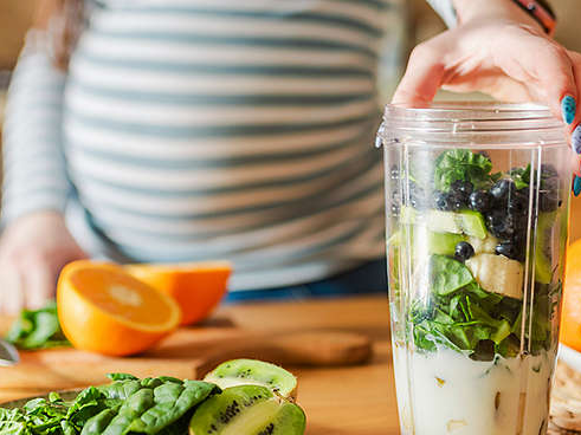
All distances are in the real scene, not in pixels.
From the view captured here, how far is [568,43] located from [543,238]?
98.7 inches

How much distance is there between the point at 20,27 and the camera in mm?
2633

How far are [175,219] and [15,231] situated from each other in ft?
0.60

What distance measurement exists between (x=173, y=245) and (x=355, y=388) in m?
0.50

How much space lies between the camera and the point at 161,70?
1040 millimetres

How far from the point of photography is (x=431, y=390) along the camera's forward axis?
496mm

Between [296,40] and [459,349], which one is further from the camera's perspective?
[296,40]

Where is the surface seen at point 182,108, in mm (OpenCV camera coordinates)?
(-123, -125, 1037)

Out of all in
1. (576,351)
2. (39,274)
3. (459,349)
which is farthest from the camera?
(39,274)

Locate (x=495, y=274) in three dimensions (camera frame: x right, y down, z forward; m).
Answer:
(0.10, 0.03, 0.46)

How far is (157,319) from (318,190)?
1.38 ft

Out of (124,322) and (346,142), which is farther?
(346,142)

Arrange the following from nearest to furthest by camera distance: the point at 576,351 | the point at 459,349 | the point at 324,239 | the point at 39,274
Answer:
the point at 459,349, the point at 576,351, the point at 39,274, the point at 324,239

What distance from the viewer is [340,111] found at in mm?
1073

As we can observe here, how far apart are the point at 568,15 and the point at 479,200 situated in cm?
256

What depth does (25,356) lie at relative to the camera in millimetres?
697

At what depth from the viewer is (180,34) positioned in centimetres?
103

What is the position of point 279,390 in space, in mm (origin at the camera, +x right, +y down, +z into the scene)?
(-6, 99, 518)

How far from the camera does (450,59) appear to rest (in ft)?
1.71

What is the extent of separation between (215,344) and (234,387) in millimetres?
265

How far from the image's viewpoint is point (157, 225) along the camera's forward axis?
1085 mm

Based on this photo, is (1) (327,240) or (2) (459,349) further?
(1) (327,240)

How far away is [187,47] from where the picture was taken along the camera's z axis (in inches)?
40.5
